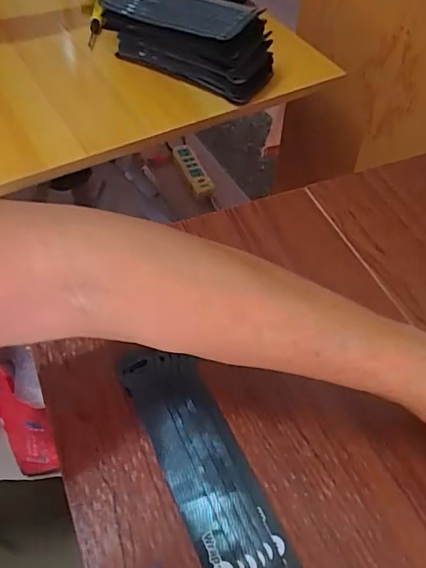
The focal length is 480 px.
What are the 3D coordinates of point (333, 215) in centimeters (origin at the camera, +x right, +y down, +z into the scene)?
(11.4, -6.4, 45.7)

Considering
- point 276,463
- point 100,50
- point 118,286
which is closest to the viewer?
point 118,286

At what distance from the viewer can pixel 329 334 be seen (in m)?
0.25

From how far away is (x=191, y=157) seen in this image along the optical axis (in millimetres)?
1310

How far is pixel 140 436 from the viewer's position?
1.065 ft

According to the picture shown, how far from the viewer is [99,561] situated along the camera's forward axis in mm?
279

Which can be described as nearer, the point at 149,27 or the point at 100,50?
the point at 149,27

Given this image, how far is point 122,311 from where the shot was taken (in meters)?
0.25

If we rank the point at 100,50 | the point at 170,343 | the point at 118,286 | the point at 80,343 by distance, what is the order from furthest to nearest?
the point at 100,50 → the point at 80,343 → the point at 170,343 → the point at 118,286

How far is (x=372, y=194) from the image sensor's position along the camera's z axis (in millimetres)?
485

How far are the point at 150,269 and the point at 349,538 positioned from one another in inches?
8.33

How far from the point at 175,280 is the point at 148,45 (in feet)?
1.68

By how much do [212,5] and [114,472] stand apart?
575mm

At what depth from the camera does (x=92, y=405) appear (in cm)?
33.6

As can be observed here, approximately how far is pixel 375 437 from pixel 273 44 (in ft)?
1.75

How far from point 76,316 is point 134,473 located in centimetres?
12.5

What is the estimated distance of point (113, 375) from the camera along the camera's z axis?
1.155ft

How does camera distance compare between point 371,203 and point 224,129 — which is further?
point 224,129

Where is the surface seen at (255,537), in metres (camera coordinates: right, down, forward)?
(0.026, 0.154, 0.285)

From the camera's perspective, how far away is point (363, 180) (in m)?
0.50

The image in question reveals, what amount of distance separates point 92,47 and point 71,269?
23.26 inches

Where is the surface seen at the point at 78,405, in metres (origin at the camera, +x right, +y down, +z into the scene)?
(-0.095, 0.085, 0.336)

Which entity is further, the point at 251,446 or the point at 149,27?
the point at 149,27
